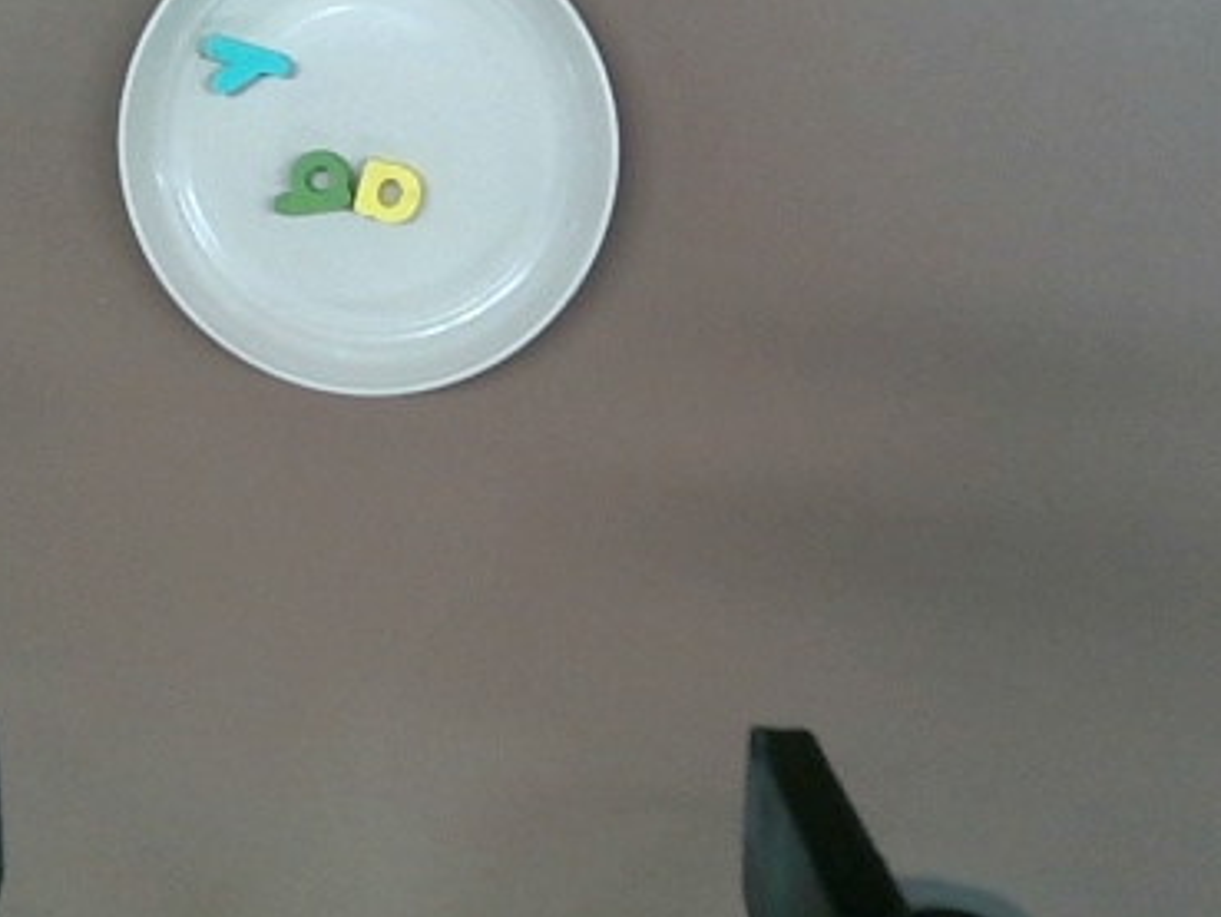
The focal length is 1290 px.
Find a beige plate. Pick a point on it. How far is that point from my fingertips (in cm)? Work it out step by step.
Where the fingertips would meet: pixel (384, 756), depth ≈ 16.4 cm
Beige plate: pixel (398, 24), depth ≈ 51.7 cm
Ahead = object depth − fingertip depth = 51.7 − 16.4 = 35.3 cm
Right of the fingertips ≈ -1.7 cm
Down from the fingertips ≈ -16.7 cm
Straight-line distance = √(ahead² + right² + down²) = √(35.3² + (-1.7)² + (-16.7)²) = 39.1 cm
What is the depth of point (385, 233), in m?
0.54
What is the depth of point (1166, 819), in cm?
59.2
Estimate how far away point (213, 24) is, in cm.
51.4
